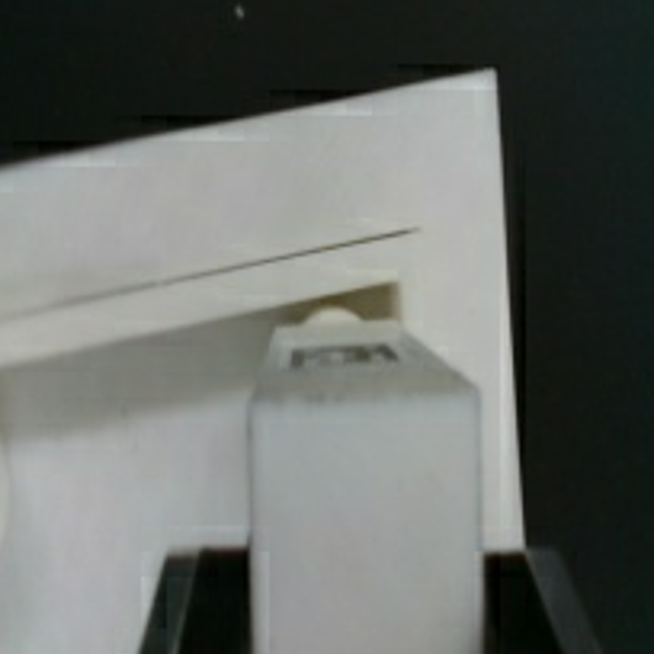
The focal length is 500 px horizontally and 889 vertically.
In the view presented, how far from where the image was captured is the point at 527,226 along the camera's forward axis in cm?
15.5

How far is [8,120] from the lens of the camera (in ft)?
0.507

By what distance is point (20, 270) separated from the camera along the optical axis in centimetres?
13.1

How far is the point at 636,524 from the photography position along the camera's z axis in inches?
6.26

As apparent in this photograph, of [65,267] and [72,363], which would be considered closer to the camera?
[65,267]

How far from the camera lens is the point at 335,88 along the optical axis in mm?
154

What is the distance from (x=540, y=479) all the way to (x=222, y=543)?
3.92 inches

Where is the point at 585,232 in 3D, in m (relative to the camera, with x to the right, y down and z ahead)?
(0.079, -0.016, 0.155)

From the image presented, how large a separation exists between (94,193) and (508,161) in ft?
0.385

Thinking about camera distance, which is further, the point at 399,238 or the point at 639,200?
the point at 639,200

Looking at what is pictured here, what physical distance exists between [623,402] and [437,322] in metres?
0.071

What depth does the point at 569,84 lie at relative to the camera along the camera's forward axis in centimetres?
15.3

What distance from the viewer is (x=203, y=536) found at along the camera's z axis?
15.9 cm

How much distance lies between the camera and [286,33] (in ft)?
0.502

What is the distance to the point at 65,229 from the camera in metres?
0.130

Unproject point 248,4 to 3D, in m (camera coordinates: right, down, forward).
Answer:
(-0.024, -0.055, 0.153)

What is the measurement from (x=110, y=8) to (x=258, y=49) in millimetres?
45

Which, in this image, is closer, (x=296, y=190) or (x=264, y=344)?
(x=296, y=190)

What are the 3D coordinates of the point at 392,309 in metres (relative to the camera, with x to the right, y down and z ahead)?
(0.017, -0.003, 0.130)

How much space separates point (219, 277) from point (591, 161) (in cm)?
11.3

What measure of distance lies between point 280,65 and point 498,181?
0.068m
